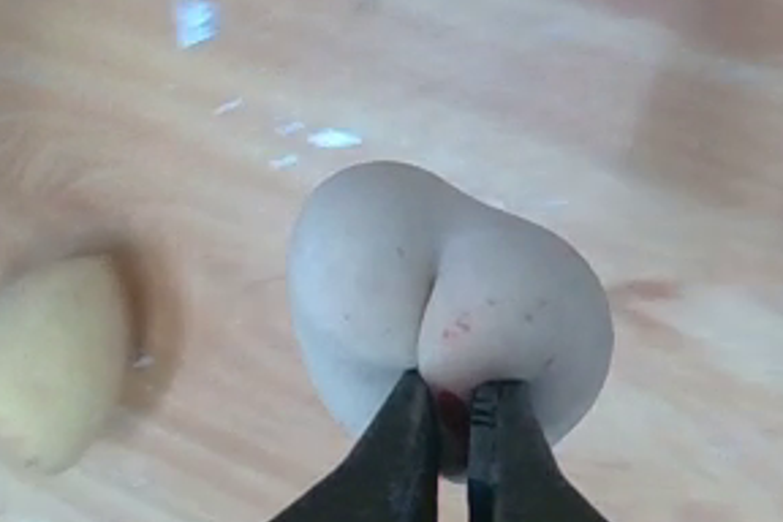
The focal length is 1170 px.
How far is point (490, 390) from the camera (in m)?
0.136
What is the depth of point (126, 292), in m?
0.286
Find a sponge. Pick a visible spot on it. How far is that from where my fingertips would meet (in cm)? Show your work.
Where the fingertips would meet: pixel (467, 405), depth ≈ 14.9 cm
Sponge: pixel (449, 300), depth ≈ 14.4 cm
Forward = object depth − fingertip depth = 14.4 − 14.9 = -0.5 cm
Right of the fingertips ≈ -0.2 cm
Down from the fingertips ≈ -1.4 cm
Distance = √(forward² + right² + down²) = √((-0.5)² + (-0.2)² + (-1.4)²) = 1.5 cm
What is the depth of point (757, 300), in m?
0.246
